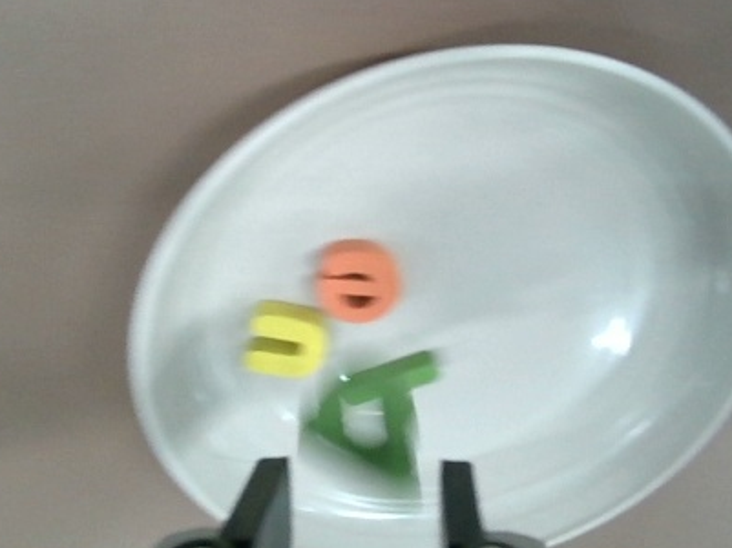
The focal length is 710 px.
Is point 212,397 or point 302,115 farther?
point 212,397

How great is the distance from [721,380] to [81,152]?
21.8 centimetres

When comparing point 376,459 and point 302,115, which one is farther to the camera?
point 376,459

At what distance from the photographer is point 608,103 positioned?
0.186 metres

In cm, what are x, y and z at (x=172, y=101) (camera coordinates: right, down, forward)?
(-5.1, -4.6, 18.9)

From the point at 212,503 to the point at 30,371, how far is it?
71mm

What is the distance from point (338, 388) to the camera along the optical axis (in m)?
0.240

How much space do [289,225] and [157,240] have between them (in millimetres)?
40

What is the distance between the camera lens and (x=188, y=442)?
22.6cm

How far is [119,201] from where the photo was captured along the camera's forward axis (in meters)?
0.203

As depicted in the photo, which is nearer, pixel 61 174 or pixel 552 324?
pixel 61 174

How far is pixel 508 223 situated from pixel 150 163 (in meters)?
0.105

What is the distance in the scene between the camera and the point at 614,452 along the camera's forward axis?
265mm

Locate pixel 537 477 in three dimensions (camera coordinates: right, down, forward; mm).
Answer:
(67, 79, 272)

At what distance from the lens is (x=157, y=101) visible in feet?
0.620

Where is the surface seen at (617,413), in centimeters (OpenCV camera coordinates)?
(9.4, 5.2, 26.0)

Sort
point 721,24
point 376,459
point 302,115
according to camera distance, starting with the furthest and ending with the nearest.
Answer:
point 376,459 → point 721,24 → point 302,115

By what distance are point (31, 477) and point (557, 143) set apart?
210mm

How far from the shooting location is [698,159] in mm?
195

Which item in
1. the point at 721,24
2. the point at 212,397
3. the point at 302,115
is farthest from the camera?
the point at 212,397

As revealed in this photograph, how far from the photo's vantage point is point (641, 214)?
21.5 cm

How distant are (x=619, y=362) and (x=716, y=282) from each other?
0.046m

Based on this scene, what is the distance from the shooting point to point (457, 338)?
237mm
